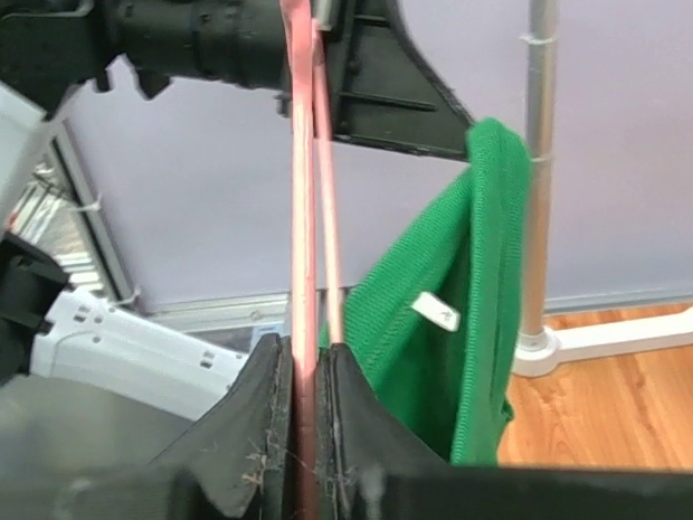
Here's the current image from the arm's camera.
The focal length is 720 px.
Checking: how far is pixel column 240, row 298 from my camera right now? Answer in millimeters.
927mm
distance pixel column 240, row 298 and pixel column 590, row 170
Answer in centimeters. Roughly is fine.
45cm
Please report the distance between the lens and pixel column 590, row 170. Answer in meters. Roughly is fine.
0.80m
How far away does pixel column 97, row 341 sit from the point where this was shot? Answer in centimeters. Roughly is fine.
54cm
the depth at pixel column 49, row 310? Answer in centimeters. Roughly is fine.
54cm
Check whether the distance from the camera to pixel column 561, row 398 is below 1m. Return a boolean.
true
